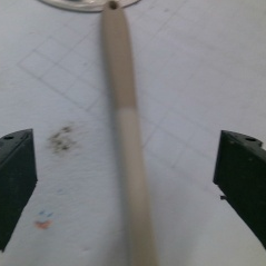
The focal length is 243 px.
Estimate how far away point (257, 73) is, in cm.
20.1
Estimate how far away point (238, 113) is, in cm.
18.2
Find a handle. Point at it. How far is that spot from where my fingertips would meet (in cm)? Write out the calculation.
Where the fingertips would meet: at (122, 148), depth ≈ 11.4 cm
Handle: at (125, 127), depth ≈ 17.2 cm
Forward = object depth - fingertip depth = 17.2 - 11.4 = 5.8 cm
Right of the fingertips ≈ 0.7 cm
Down from the fingertips ≈ -1.1 cm
Distance = √(forward² + right² + down²) = √(5.8² + 0.7² + (-1.1)²) = 5.9 cm
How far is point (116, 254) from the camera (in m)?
0.136
